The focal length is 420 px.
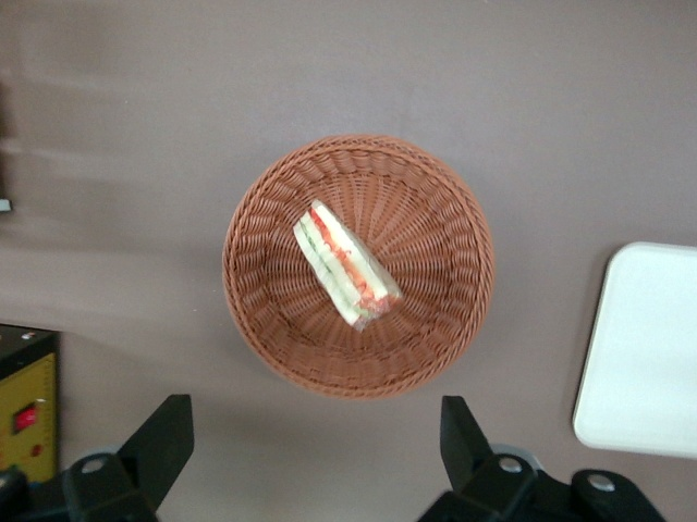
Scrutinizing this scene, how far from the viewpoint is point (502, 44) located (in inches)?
18.15

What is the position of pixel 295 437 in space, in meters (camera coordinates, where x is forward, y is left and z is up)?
(0.555, 0.074, -0.226)

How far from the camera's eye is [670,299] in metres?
0.510

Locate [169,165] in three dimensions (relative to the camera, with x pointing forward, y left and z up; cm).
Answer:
(49.1, 21.3, 11.8)

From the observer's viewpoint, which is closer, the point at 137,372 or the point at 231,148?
the point at 231,148

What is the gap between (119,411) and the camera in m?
0.551

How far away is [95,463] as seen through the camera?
0.345 feet

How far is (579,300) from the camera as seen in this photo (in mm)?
515

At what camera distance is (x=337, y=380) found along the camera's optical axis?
1.617 feet

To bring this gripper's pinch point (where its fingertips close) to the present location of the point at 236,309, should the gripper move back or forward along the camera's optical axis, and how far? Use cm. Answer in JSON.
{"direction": "forward", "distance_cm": 30.4}

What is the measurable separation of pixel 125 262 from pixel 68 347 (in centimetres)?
13.9

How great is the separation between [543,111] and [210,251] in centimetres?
42.0

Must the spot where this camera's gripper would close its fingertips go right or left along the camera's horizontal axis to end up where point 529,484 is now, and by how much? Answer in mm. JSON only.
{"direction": "right", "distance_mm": 53}

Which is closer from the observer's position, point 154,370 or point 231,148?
point 231,148

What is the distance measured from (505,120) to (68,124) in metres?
0.502

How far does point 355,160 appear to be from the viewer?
454 mm

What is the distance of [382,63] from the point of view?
1.531 ft

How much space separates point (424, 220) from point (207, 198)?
255 mm

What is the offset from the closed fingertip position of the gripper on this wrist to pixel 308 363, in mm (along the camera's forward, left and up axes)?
(334, 38, -62)

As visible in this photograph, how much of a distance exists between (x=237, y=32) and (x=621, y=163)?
1.504ft

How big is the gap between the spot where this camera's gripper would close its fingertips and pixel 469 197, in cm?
32.8

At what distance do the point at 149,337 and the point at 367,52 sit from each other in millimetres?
431

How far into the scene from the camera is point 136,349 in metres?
0.535

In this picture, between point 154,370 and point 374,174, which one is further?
point 154,370

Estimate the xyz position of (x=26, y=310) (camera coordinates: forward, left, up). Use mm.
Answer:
(526, 407, -55)
